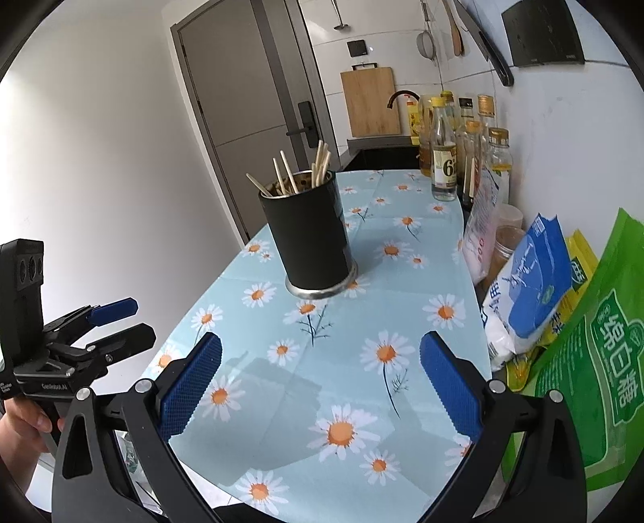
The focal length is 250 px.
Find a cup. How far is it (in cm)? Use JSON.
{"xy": [305, 222], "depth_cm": 29.8}
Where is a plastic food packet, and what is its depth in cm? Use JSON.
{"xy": [481, 224], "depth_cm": 25.7}
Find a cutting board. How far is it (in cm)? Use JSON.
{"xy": [367, 87], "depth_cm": 95.2}
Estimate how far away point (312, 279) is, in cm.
35.4
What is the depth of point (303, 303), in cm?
36.2
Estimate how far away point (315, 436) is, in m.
0.205
